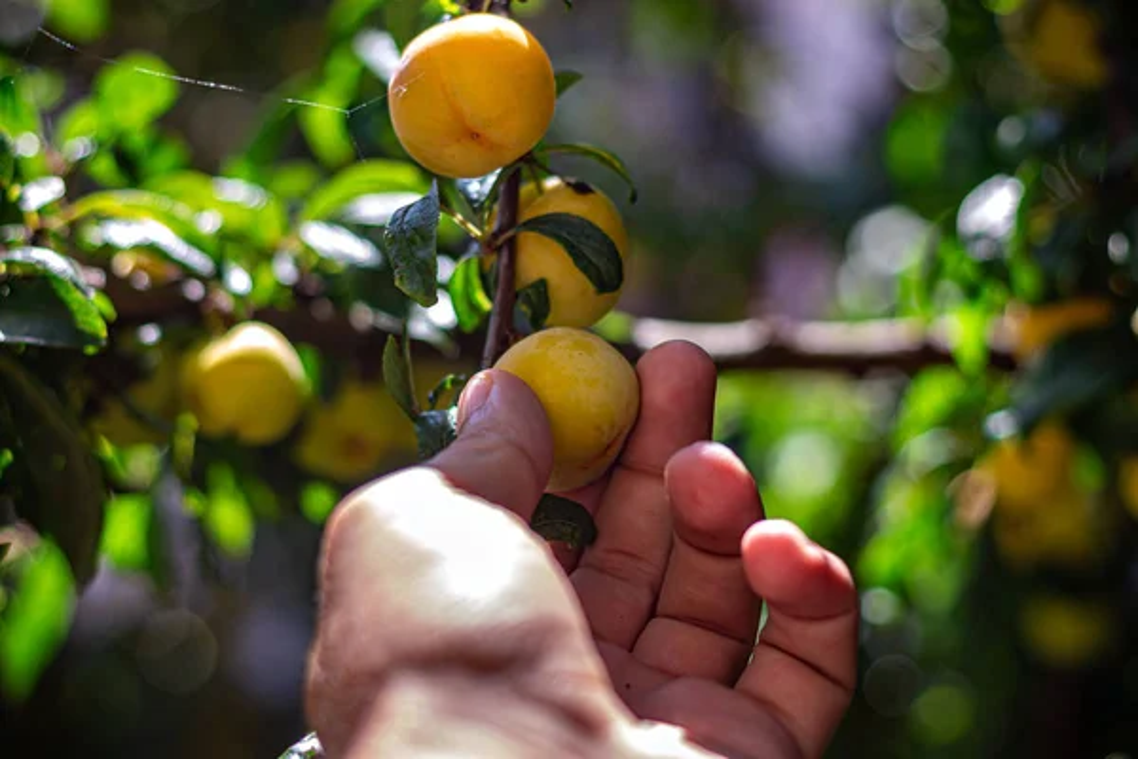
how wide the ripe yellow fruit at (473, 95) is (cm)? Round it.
4
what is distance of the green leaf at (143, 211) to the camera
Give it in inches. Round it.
21
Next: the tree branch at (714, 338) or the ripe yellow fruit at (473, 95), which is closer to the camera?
ripe yellow fruit
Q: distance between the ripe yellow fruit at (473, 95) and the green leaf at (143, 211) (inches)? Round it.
6
